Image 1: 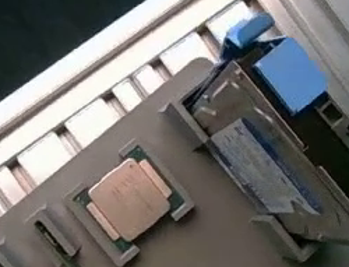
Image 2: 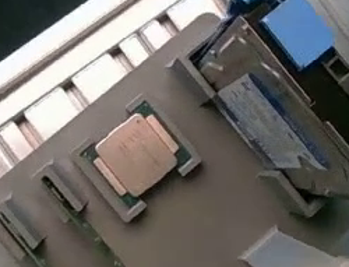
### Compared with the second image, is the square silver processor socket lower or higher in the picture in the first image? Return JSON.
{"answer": "lower"}

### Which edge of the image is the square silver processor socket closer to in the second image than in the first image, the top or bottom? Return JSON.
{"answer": "top"}

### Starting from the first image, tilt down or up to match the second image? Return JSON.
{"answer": "down"}

